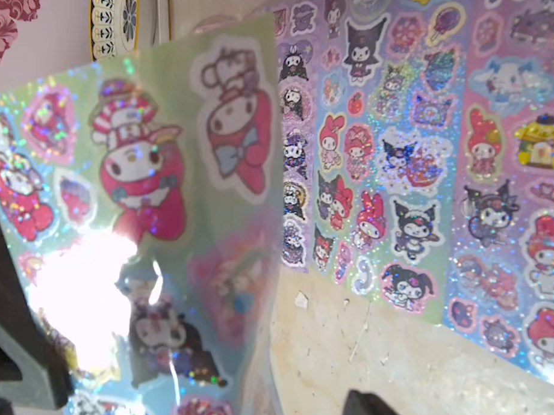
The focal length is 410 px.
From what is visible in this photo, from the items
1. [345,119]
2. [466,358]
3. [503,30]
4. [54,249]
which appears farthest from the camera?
[345,119]

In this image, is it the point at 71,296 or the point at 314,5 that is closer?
the point at 71,296

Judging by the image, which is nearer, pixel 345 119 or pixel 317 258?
pixel 345 119

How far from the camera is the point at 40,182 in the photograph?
0.077 m

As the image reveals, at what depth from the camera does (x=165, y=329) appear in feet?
0.291

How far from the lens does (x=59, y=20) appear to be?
0.575 metres

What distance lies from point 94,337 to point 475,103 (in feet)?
0.582

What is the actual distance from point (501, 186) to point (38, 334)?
0.184 meters

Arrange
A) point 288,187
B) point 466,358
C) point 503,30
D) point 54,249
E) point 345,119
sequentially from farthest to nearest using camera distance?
point 288,187 > point 345,119 > point 466,358 > point 503,30 > point 54,249

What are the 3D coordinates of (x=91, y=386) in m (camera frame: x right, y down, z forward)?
(-0.049, 0.044, 0.099)

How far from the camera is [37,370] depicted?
103 millimetres

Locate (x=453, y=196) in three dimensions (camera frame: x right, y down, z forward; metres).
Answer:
(0.076, -0.005, 0.208)

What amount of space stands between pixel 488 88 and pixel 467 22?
0.094ft

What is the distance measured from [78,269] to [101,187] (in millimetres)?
22

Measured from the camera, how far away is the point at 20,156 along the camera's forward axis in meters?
0.075

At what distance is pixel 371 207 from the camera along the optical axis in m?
0.238

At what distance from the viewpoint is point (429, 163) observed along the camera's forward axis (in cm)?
21.4

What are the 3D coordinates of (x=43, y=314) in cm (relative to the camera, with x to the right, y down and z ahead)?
(-6.2, 2.7, 9.8)

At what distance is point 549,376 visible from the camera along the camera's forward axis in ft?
0.609

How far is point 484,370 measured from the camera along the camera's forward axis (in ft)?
0.687

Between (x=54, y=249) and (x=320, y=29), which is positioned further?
(x=320, y=29)

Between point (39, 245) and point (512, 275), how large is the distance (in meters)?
0.181

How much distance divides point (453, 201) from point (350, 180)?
54 mm
